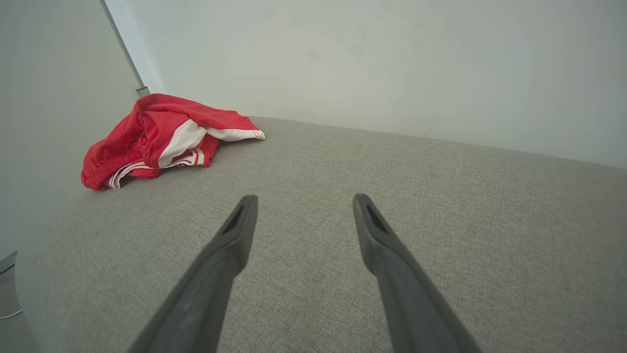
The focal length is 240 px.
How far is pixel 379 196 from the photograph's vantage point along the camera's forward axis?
0.823 ft

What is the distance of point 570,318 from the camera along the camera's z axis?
141 mm

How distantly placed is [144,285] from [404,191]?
268 mm

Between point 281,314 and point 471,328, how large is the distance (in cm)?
12.6

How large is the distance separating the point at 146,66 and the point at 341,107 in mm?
802

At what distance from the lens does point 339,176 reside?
29.0cm

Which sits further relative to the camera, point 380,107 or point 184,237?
point 380,107

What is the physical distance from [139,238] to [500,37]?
580 mm

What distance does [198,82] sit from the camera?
2.661ft

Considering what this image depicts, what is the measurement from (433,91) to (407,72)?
0.208 ft

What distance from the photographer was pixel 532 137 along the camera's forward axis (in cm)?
41.2

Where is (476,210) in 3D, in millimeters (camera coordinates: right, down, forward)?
(151, 32, 222)

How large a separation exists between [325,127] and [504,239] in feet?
1.059

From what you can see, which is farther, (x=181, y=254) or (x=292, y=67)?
(x=292, y=67)

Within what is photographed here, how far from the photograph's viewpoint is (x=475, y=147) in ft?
1.087

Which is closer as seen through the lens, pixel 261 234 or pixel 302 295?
pixel 302 295

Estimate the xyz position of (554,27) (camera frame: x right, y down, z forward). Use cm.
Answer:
(35.0, -21.4, 33.0)

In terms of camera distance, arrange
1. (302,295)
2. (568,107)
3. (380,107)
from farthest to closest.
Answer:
(380,107), (568,107), (302,295)

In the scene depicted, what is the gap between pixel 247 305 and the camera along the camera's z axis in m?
0.185

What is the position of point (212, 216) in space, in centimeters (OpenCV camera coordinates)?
(-11.2, 4.6, 26.7)

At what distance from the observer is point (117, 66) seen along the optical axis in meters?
0.818

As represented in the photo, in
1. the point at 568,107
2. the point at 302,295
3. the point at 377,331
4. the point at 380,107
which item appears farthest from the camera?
the point at 380,107

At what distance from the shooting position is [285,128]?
1.499 feet
